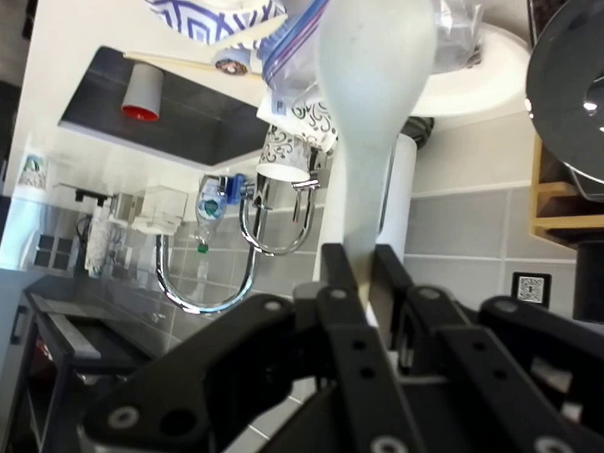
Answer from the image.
[INFO] additional distance pixel 97,116 beyond pixel 529,406: 42.4 inches
[INFO] Euclidean distance pixel 590,89 to pixel 454,302: 8.9 inches
[INFO] nearer the camera, pixel 280,72 or pixel 429,369: Pixel 429,369
[INFO] more distant: pixel 590,89 or pixel 454,302: Pixel 590,89
[INFO] sensor-to-pixel 131,48 distance: 25.5 inches
[INFO] range pixel 280,72 to pixel 97,116: 32.0 inches
